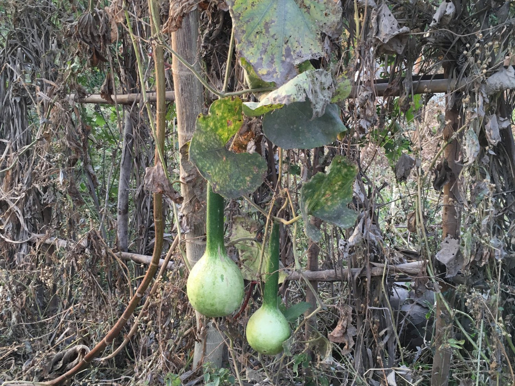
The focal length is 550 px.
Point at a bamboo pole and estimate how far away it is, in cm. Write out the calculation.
Location: (379, 91)
Edges: (66, 97), (465, 82)
Size in pixels = √((465 - 66)² + (97 - 82)²) = 399 px
Real size ≈ 116.4 cm
Distance from the camera = focal length × real size / size in pixels = 550 × 116.4 / 399 = 160.5 cm
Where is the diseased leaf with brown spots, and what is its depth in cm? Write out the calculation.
Location: (220, 158)
Edges: (211, 104), (239, 197)
Size in pixels = √((239 - 211)² + (197 - 104)²) = 97 px
Real size ≈ 18.8 cm
Distance from the camera = focal length × real size / size in pixels = 550 × 18.8 / 97 = 106.6 cm
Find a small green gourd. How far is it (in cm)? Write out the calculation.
Location: (214, 269)
Edges: (208, 183), (216, 316)
Size in pixels = √((216 - 208)² + (316 - 183)²) = 133 px
Real size ≈ 27.7 cm
Distance from the camera = focal length × real size / size in pixels = 550 × 27.7 / 133 = 114.5 cm
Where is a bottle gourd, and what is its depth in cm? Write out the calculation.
Location: (269, 313)
Edges: (265, 353), (275, 224)
Size in pixels = √((275 - 265)² + (353 - 224)²) = 129 px
Real size ≈ 28.3 cm
Distance from the camera = focal length × real size / size in pixels = 550 × 28.3 / 129 = 120.7 cm
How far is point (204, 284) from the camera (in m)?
1.14
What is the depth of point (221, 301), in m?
1.13
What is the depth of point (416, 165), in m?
1.55
